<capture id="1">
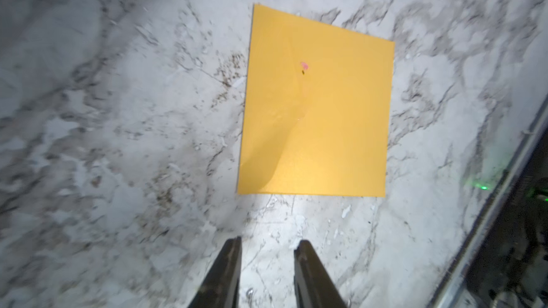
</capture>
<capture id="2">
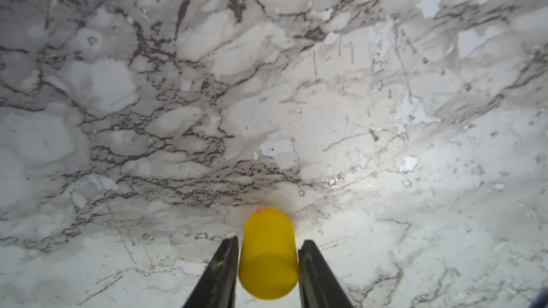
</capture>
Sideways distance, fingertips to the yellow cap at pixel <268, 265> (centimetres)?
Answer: right: 0.1 cm
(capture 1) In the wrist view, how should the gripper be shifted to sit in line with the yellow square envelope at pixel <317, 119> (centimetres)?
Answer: right: 3.4 cm, then up: 3.0 cm
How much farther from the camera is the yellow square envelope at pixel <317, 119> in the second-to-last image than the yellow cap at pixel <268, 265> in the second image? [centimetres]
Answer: 5.7 cm
